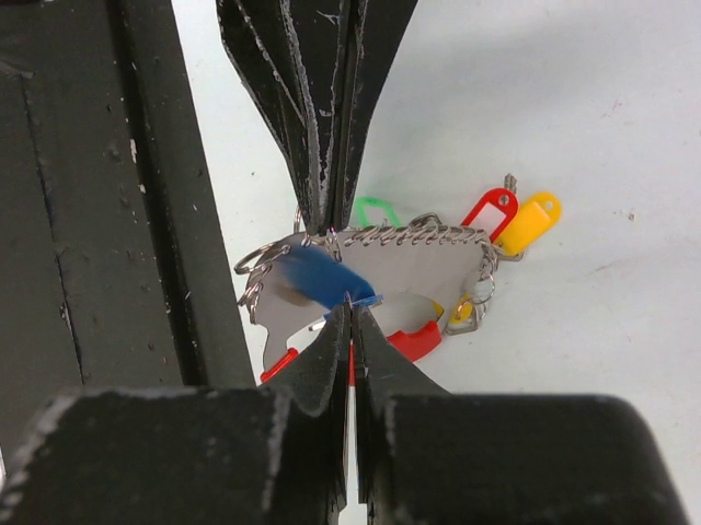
- As a diptych made by cutting this image in two, which panel omits the oblong yellow plastic tag at column 539, row 213, left or right?
- left
- Facing the same way as the lens, would the oblong yellow plastic tag at column 539, row 213 be off to your right or left?
- right
- If a depth cutoff kept only the closer of the oblong yellow plastic tag at column 539, row 213 and the blue-tagged key at column 322, row 279, would the oblong yellow plastic tag at column 539, row 213 be cut out?
- yes
